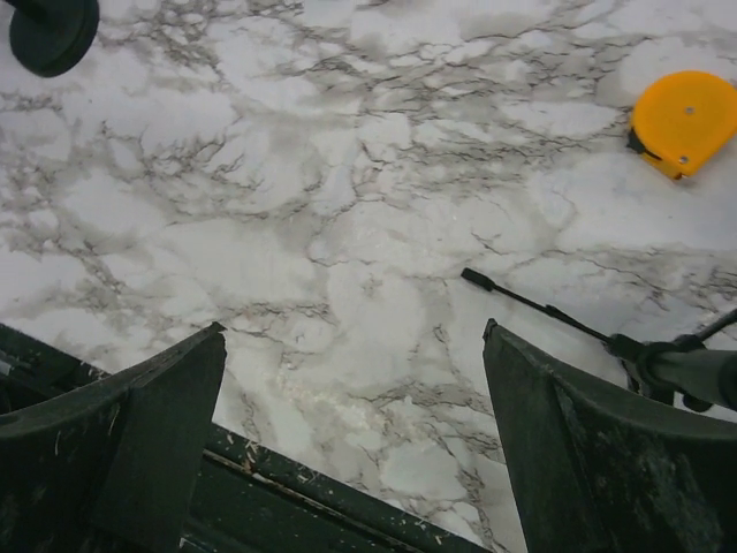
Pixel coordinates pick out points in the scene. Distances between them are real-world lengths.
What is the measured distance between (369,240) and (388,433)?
0.460 feet

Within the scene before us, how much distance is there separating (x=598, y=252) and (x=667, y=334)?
0.209 feet

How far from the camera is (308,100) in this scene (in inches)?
14.65

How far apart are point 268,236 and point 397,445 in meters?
0.19

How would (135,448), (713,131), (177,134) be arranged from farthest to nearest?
(177,134) → (713,131) → (135,448)

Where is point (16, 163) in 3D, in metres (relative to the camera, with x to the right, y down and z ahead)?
(-0.373, -0.122, 0.470)

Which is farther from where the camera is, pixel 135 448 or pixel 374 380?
pixel 374 380

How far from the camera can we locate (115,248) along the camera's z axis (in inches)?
16.30

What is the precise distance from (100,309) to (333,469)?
0.26m

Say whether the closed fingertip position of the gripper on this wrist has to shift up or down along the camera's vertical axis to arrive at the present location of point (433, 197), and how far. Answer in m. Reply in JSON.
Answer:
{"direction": "up", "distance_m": 0.079}

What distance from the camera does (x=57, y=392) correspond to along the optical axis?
0.42 metres

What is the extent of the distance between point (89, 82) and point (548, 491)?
1.773 feet

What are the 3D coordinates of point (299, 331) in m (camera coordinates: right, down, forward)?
(-0.055, 0.040, 0.347)

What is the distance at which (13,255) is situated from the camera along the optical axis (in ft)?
1.49

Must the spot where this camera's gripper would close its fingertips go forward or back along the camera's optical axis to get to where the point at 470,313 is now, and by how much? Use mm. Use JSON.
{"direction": "forward", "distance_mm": 162}

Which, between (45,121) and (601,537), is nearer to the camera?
(601,537)

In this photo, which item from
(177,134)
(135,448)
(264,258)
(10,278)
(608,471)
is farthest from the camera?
(10,278)

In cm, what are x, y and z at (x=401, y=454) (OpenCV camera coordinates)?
(2.1, 12.1, 31.2)

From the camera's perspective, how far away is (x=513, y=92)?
1.055 feet

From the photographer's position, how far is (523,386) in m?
0.11

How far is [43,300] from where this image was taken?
0.43m

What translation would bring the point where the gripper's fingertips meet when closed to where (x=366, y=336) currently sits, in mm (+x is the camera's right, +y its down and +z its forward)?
(3, 23, 182)

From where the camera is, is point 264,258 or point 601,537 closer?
point 601,537

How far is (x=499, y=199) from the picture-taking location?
1.032 feet

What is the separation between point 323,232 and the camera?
1.156 ft

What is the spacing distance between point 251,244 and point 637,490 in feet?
1.12

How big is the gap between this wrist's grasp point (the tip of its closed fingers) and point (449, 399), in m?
0.18
